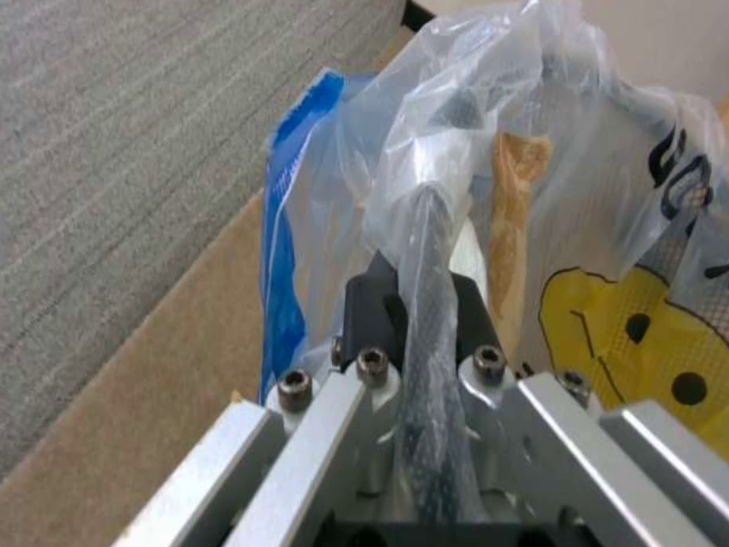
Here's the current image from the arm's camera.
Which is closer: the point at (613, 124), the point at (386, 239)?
The point at (386, 239)
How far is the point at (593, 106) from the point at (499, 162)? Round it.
Roughly 2 inches
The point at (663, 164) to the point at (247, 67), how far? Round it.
Roughly 30 inches
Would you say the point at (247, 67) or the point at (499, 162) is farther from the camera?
The point at (247, 67)
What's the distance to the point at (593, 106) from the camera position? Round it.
Roughly 6 inches
